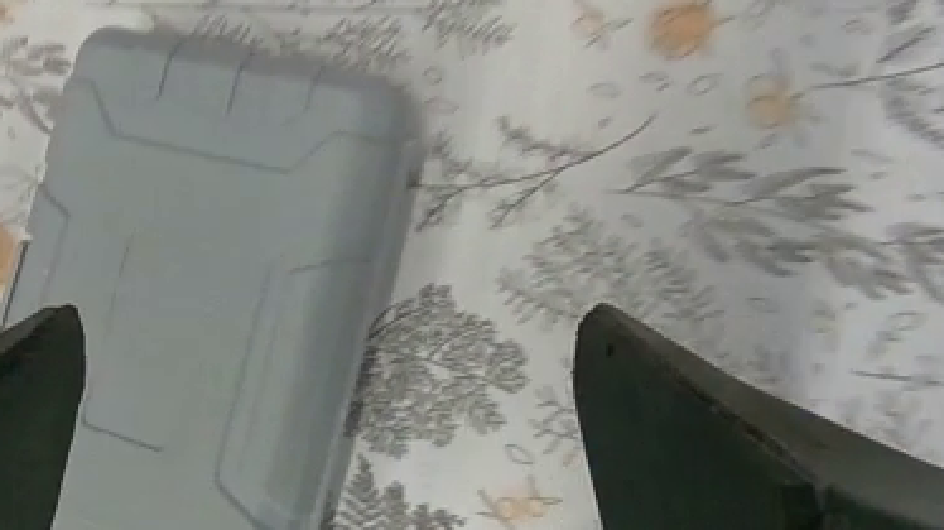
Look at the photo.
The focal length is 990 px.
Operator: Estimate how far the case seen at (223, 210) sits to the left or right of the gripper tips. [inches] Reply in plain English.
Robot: The lateral shift required before the jaws line up with the case seen at (223, 210) is 1.3 in left.
